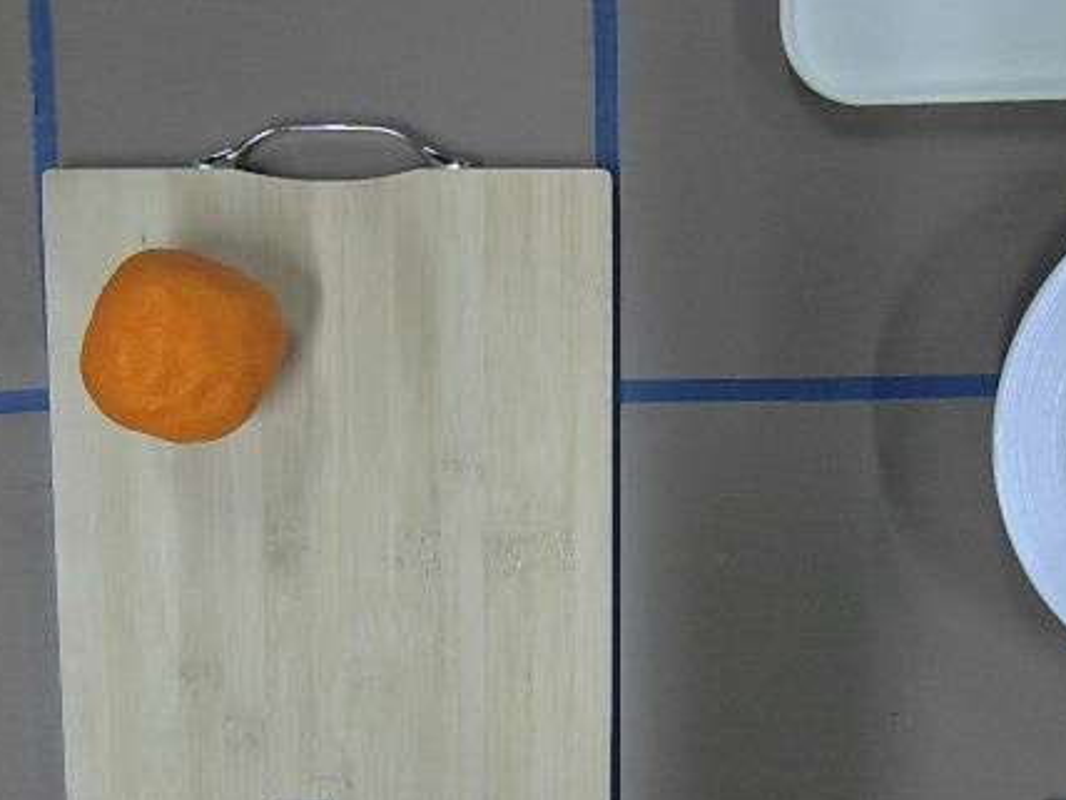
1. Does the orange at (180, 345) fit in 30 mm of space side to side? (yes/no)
no
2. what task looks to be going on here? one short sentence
Nothing is clearly being done yet, but it looks like a tabletop setup for handling an orange fruit on a cutting board.
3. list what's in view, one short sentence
There's an orange fruit on a wooden cutting board with a metal handle, plus a white plate or bowl, part of a white tray-like item, and blue tape lines on a grey-brown surface.
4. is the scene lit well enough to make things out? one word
Yes
